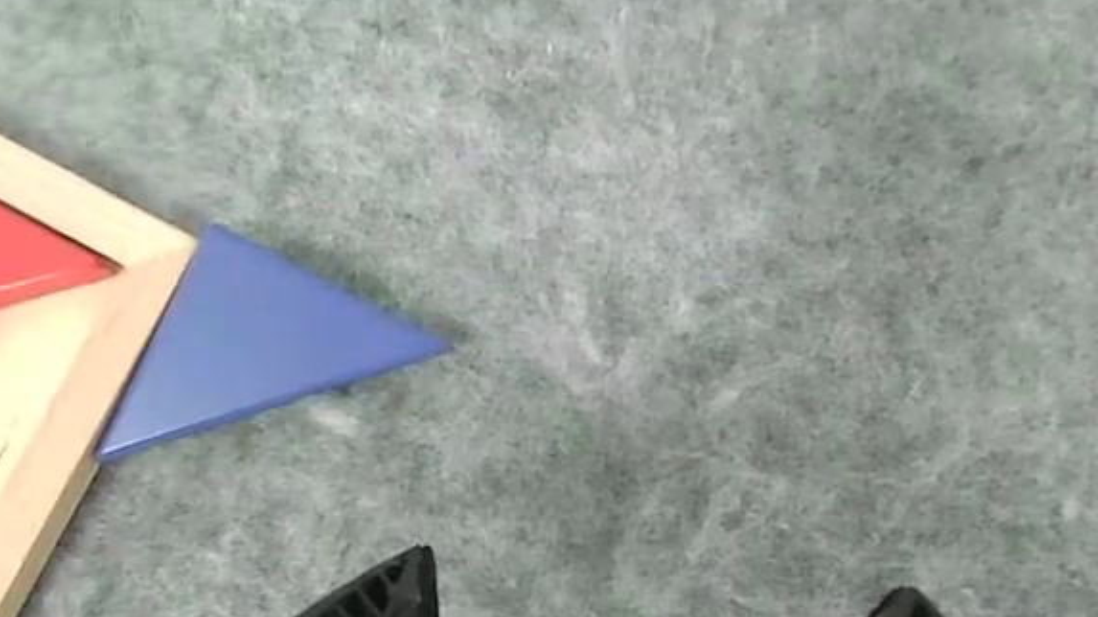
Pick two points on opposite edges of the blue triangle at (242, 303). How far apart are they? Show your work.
Actual span ≈ 3.5 cm
Endpoints: (217, 225), (275, 406)
Apparent span = √((275 − 217)² + (406 − 225)²) = 190 px
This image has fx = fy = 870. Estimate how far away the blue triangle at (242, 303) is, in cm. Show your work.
Depth = focal length × actual span / apparent span = 870 × 3.5 / 190 = 16.0 cm
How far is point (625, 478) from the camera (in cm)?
17.2
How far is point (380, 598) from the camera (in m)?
0.12
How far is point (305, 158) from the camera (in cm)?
17.5
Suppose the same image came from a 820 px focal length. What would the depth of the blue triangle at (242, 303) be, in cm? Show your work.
Depth = focal length × actual span / apparent span = 820 × 3.5 / 190 = 15.1 cm
